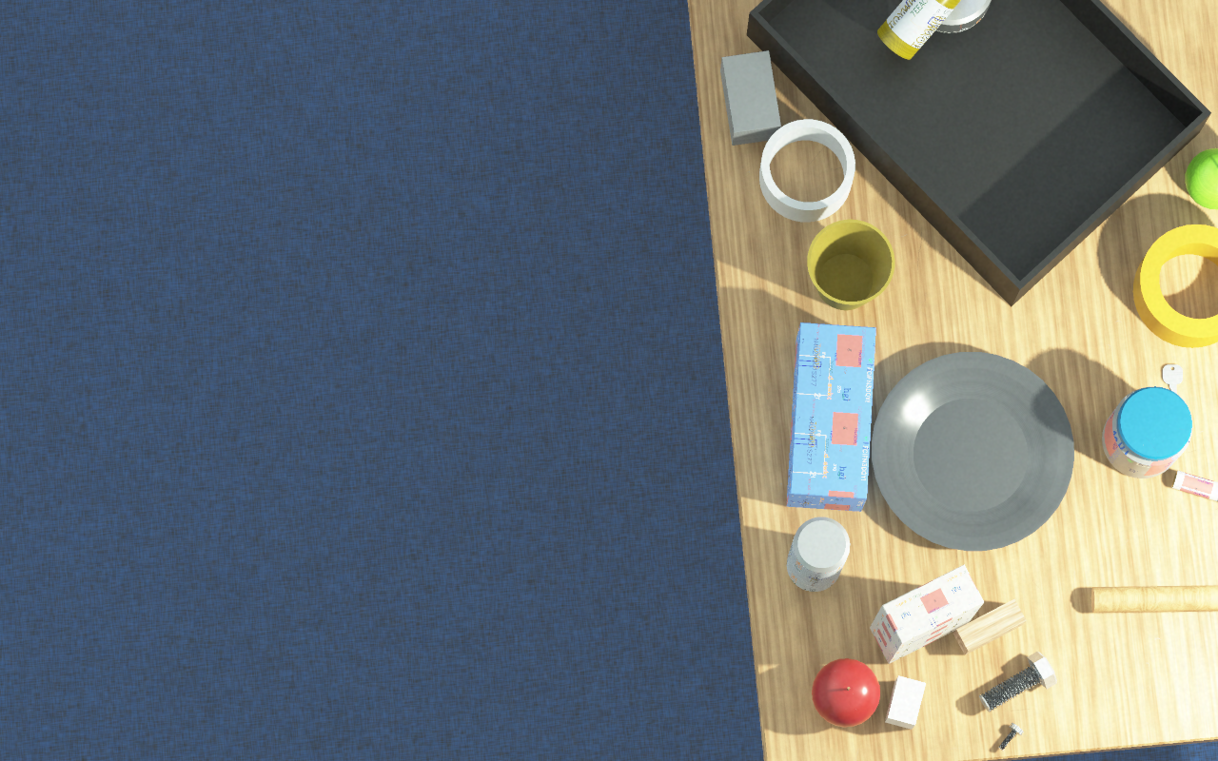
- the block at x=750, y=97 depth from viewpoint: 3.45 metres.
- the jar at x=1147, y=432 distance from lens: 3.34 metres.
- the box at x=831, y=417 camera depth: 3.36 metres.
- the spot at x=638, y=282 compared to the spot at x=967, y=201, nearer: The spot at x=967, y=201.
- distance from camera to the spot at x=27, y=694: 4.16 metres.
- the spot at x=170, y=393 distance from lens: 4.23 metres.
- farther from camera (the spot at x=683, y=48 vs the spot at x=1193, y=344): The spot at x=683, y=48.
